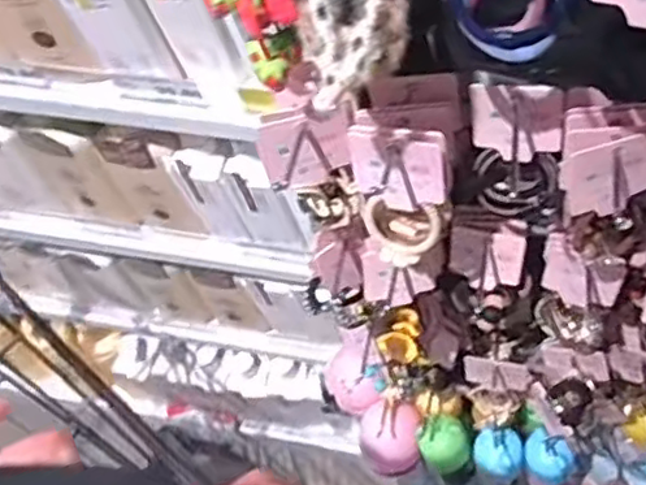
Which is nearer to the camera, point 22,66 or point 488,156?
point 488,156

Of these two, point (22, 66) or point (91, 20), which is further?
point (22, 66)

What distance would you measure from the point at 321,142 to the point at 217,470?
132.3 centimetres

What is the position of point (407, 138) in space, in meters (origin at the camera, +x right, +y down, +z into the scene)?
(0.048, -0.058, 0.416)

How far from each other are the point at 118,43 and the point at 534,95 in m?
0.410

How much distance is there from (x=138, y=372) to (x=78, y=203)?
0.469m

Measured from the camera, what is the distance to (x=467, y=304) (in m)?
0.608

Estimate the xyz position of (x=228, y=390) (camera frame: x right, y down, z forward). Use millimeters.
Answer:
(-152, 246, 1382)

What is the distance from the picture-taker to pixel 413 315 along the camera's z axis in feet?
2.026

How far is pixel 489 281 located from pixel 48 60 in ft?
1.510

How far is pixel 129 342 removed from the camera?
1397 mm

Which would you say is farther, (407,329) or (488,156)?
(407,329)

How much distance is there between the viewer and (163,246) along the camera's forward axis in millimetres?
1058

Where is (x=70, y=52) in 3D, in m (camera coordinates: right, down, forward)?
(-0.227, -0.177, 0.725)

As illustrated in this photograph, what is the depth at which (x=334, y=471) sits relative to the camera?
1.600 metres

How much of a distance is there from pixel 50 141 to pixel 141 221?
0.527ft

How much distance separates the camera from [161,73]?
712 mm

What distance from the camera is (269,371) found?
1.334m

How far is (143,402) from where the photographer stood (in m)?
1.534

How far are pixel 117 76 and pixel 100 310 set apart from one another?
661 millimetres

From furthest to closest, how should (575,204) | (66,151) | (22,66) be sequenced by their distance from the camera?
(66,151) > (22,66) > (575,204)

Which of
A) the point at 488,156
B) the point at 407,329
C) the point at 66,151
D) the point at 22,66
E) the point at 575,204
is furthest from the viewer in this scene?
the point at 66,151

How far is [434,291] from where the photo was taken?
597 millimetres
